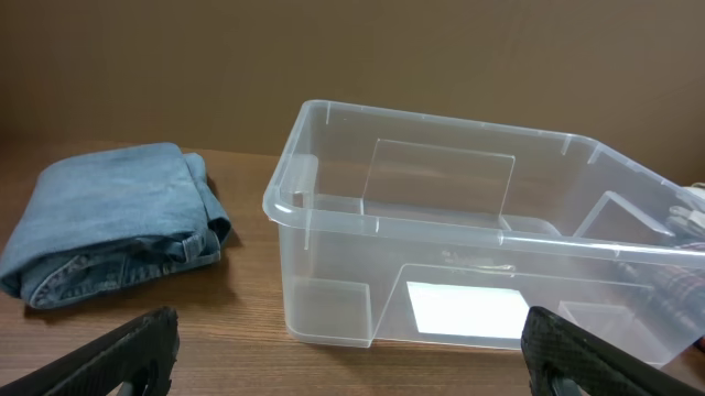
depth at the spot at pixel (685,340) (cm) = 28.7
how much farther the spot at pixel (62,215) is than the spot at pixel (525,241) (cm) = 10.8
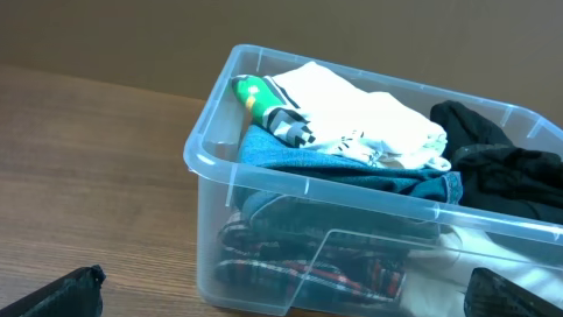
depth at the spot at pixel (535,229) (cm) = 23.1
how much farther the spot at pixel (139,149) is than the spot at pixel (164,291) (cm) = 15.9
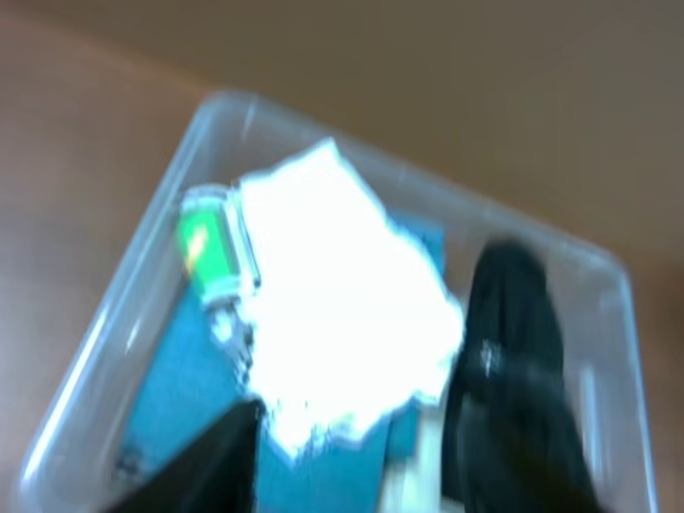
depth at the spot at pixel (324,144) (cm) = 35.3
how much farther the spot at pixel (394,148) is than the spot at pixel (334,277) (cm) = 21.4
